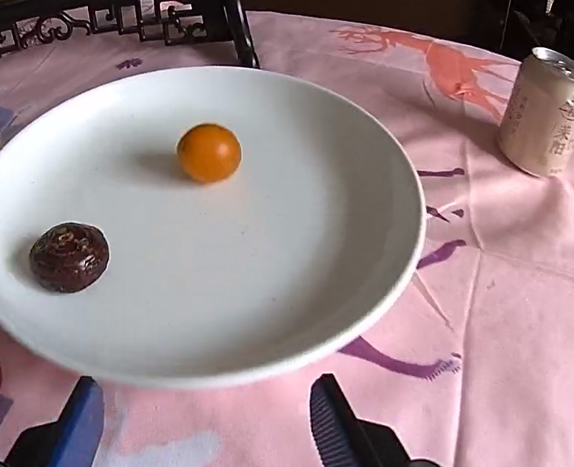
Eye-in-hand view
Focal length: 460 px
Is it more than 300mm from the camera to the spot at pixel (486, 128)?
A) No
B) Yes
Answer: B
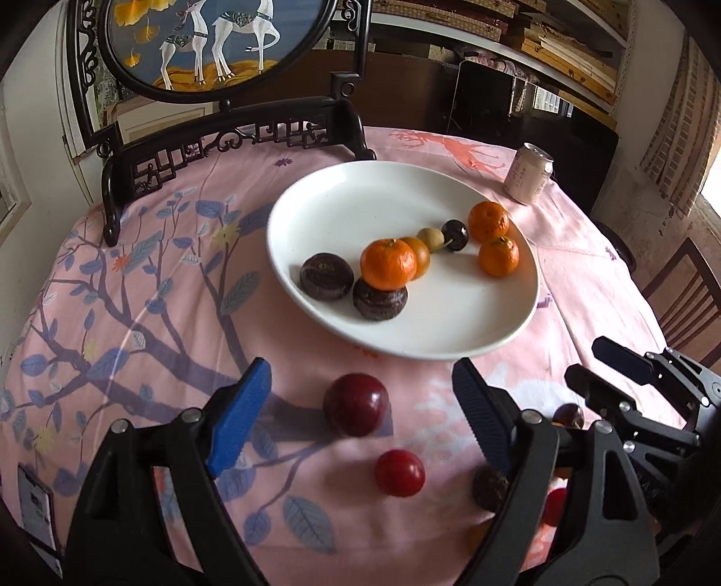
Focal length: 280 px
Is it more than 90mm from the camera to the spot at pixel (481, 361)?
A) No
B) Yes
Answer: B
